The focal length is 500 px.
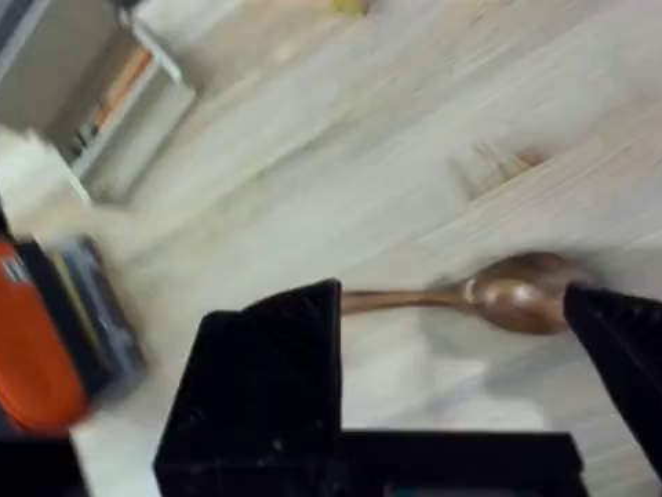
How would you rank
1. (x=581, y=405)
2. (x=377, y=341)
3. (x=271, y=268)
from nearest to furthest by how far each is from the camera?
(x=581, y=405), (x=377, y=341), (x=271, y=268)

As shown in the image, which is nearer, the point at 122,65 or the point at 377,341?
the point at 377,341

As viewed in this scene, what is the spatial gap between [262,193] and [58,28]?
0.918ft

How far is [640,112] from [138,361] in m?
0.562

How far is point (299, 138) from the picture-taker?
0.528 m

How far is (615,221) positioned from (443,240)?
0.461 ft

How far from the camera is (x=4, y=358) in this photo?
1.713ft

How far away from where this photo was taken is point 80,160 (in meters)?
0.594

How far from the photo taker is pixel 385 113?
19.34 inches

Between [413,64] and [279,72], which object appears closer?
[413,64]

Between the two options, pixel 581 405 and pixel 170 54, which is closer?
pixel 581 405

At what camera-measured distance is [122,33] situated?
1.944ft

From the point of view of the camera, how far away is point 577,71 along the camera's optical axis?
42.5 cm

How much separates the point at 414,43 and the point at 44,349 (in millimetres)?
499

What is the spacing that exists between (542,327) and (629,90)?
207mm

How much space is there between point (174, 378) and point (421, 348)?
0.290 m

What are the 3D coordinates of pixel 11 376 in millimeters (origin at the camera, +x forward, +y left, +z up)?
(517, 325, -130)

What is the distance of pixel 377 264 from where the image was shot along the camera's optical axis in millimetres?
484

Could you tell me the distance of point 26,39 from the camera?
53.1cm

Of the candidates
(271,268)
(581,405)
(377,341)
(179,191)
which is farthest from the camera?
(179,191)

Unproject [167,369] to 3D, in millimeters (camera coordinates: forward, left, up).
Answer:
(577, 187, -138)

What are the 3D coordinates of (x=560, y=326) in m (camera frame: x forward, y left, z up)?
(0.393, -0.182, -0.062)

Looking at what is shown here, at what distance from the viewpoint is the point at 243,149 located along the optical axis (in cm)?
55.6
